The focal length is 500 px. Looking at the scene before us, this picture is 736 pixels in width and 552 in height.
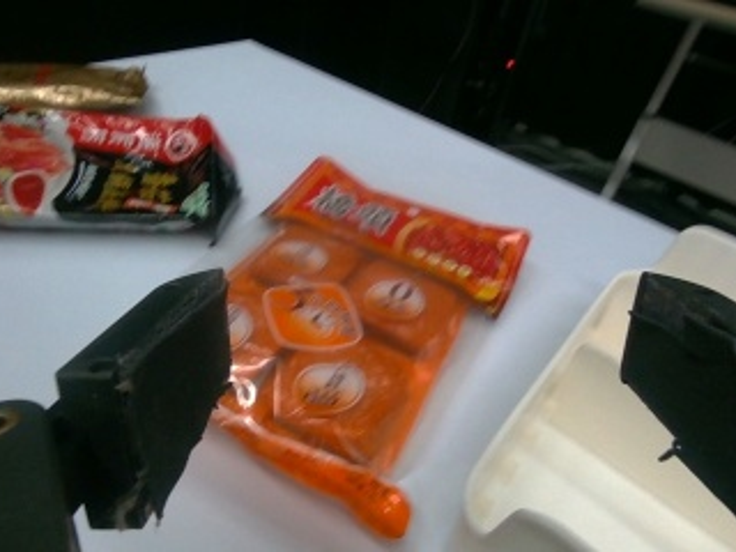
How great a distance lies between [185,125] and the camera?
418 millimetres

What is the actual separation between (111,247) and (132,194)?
0.042 metres

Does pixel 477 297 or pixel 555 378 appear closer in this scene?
pixel 555 378

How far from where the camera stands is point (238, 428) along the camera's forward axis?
0.226 m

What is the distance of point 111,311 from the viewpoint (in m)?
0.289

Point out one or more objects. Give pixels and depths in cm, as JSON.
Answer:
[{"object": "orange packet", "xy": [350, 346], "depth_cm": 26.7}, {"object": "white tray", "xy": [566, 449], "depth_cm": 25.8}]

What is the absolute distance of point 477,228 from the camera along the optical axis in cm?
38.2

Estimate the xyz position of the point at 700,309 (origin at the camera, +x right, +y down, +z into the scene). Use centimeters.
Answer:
(5.1, 0.5, 7.6)

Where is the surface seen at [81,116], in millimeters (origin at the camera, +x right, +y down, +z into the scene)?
(-229, -128, 401)

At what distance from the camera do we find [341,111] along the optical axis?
0.563m

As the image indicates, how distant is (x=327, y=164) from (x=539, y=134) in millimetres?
2057

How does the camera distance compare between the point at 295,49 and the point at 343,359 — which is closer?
the point at 343,359

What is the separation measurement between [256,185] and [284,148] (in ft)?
0.244

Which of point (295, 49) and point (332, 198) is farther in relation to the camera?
point (295, 49)

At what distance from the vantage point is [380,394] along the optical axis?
9.74 inches

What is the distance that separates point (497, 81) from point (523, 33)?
233 millimetres

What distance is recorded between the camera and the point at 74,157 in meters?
0.359

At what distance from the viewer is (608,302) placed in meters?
0.300
